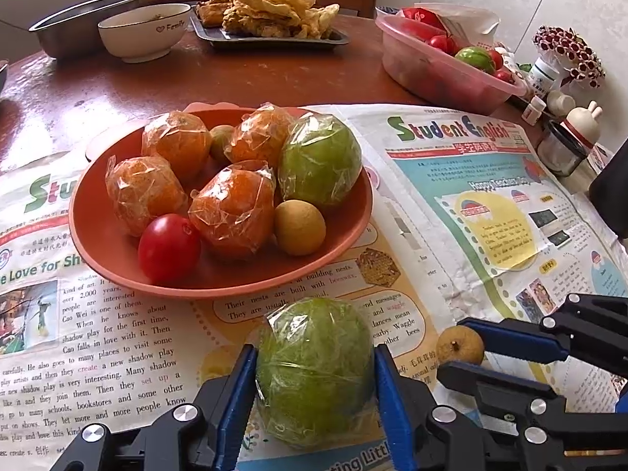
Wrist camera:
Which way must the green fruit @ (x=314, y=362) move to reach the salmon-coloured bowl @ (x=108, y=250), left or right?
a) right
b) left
b
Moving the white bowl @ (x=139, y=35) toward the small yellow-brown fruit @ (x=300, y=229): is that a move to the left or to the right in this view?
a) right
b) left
a
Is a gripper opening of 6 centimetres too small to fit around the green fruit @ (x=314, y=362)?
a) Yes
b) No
b
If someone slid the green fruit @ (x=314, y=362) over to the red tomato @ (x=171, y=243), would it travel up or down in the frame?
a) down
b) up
b
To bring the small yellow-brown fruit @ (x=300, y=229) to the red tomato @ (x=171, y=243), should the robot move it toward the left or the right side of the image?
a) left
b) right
a
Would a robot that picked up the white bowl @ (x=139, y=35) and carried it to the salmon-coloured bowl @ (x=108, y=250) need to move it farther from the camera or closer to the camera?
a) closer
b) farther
a
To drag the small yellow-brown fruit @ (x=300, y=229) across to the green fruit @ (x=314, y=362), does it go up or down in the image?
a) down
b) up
a
